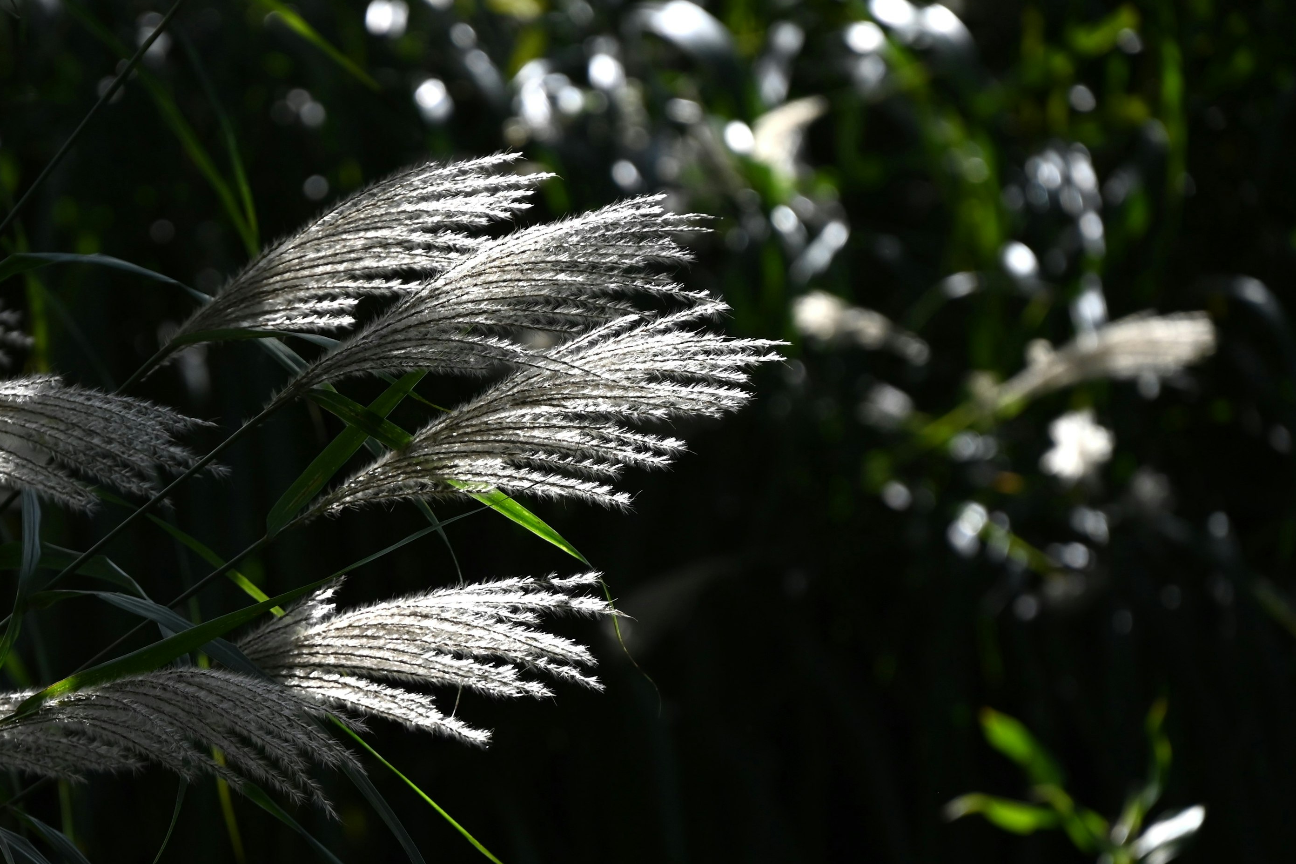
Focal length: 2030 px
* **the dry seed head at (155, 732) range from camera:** 108.4 cm.
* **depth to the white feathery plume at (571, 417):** 113.5 cm.
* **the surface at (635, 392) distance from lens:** 107.8 cm.
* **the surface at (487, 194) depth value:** 119.6 cm.
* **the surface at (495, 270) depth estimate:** 111.3 cm.
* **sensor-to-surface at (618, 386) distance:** 108.3 cm.
